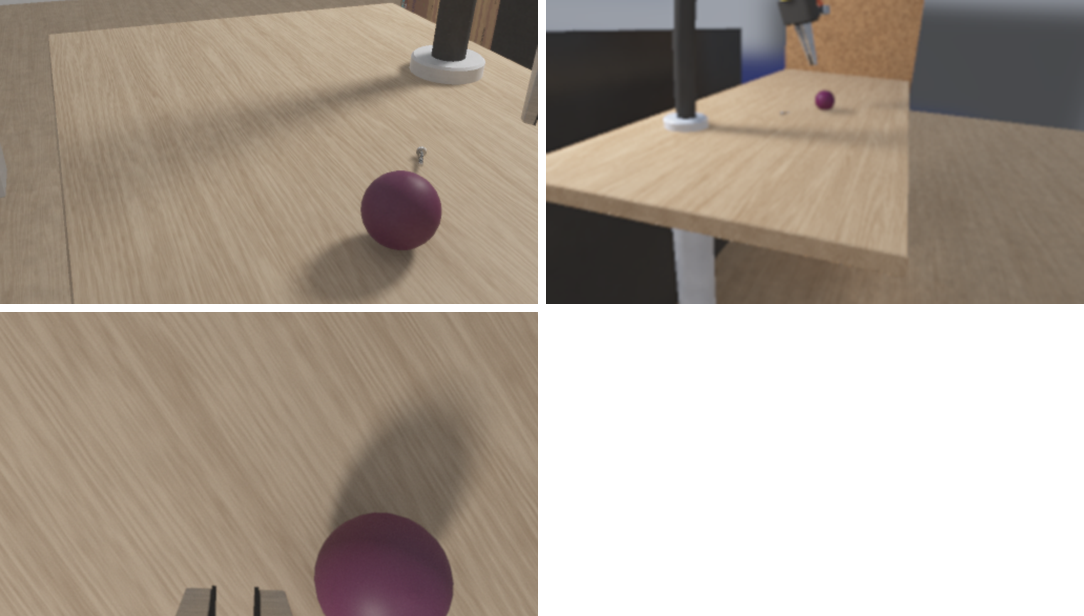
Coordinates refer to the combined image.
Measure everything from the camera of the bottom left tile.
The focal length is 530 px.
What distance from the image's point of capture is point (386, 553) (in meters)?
0.205

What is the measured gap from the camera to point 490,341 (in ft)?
0.882

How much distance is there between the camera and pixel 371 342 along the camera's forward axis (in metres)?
0.257

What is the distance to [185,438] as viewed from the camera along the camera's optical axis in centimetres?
24.0

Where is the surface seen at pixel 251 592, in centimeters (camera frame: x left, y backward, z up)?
(0.8, -24.7, -5.9)

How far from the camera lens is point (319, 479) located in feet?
0.828

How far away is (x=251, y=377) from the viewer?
246 mm

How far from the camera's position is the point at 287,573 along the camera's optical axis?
0.250 metres

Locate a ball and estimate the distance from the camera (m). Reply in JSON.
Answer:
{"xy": [383, 581], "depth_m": 0.201}

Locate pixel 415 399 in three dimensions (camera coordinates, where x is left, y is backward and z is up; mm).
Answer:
(-71, -261, 32)

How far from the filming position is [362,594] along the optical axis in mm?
203

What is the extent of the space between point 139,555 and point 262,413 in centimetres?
8.6

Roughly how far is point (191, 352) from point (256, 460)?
2.29 inches
